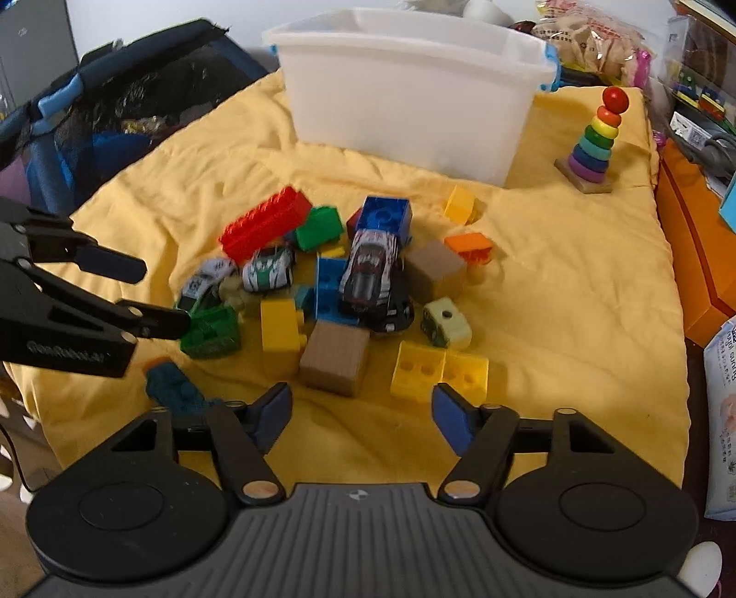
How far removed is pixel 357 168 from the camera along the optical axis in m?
0.305

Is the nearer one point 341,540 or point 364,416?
point 341,540

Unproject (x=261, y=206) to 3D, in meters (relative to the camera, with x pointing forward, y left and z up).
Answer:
(0.210, 0.069, 0.068)

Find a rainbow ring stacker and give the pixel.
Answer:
[595, 137]

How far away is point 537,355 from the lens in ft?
0.627

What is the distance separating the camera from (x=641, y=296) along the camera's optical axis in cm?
21.6

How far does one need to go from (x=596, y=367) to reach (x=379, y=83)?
276 mm

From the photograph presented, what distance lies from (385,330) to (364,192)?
0.141 metres

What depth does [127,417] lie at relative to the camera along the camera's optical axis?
15.8cm

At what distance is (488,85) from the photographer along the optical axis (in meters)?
0.208

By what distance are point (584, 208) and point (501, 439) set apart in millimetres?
305

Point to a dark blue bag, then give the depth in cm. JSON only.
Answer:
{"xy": [115, 106], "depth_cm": 70.5}

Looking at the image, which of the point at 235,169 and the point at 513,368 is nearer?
the point at 513,368

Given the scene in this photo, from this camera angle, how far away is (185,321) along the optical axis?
0.547 feet

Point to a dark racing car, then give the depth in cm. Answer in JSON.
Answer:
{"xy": [370, 272], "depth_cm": 18.7}

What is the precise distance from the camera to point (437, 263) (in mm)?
204

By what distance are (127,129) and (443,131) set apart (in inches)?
34.40

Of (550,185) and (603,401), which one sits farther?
(550,185)

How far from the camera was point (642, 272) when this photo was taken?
229 millimetres

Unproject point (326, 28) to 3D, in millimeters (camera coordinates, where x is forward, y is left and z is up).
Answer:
(299, 48, 330)
